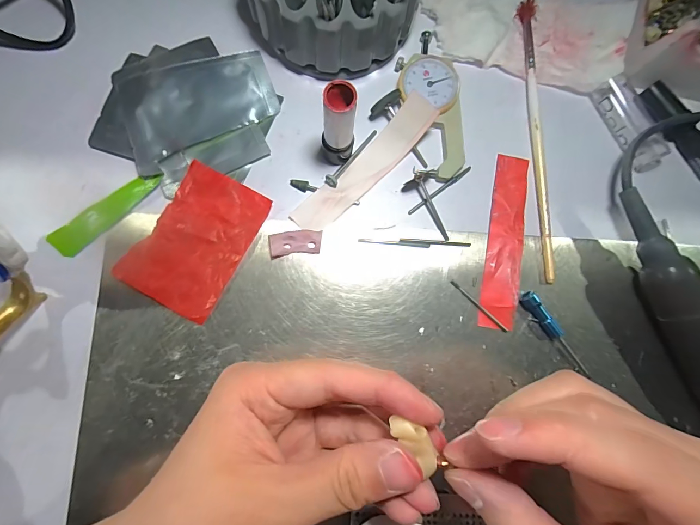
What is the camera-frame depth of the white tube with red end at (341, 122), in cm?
19.6
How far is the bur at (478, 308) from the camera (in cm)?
21.4
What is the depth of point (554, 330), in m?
0.21
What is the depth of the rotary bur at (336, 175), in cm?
22.0
